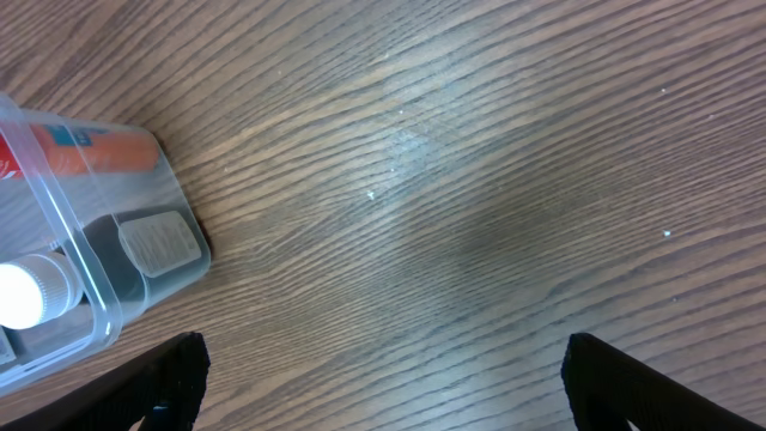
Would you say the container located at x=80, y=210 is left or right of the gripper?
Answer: Horizontally, the container located at x=80, y=210 is offset from the gripper to the left.
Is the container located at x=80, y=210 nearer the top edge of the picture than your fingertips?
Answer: Yes.
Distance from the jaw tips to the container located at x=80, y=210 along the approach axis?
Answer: Along the gripper's pointing direction, the container located at x=80, y=210 lies ahead of the fingertips by 9.6 cm.
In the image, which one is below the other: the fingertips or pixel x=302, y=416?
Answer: In the image, pixel x=302, y=416 is below the fingertips.
